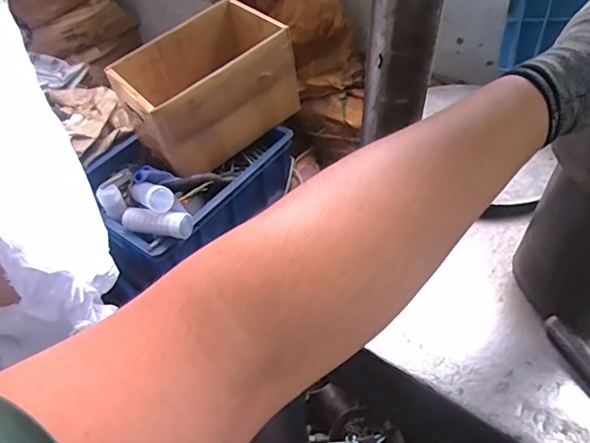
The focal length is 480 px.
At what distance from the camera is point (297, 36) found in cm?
106.0

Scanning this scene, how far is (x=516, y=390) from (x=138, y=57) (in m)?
0.84

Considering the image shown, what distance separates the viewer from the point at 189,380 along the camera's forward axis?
0.20m

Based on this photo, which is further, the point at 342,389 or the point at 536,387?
the point at 342,389

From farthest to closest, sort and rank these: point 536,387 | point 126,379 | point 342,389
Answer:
point 342,389 > point 536,387 > point 126,379

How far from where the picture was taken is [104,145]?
40.08 inches

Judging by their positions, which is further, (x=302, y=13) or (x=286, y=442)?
(x=302, y=13)

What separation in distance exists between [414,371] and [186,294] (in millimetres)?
347

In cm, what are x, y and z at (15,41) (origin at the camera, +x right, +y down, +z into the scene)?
(-58.4, -37.5, 96.1)

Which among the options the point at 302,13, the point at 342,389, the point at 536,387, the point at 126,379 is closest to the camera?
the point at 126,379

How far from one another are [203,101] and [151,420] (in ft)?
2.42

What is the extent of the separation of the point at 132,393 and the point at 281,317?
68mm

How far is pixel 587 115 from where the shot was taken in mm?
323

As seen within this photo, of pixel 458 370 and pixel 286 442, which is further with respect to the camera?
pixel 458 370

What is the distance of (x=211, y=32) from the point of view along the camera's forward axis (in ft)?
3.39

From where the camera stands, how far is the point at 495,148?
0.965 ft

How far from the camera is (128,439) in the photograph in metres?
0.18

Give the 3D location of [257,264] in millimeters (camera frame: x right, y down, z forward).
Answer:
(-17, 19, 216)

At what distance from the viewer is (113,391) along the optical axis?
0.19 m

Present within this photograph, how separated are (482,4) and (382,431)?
84.3 cm

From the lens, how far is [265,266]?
0.22 meters

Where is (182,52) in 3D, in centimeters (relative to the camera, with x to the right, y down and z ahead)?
(-24.2, -36.1, 100.4)

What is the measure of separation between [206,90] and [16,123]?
47.2cm
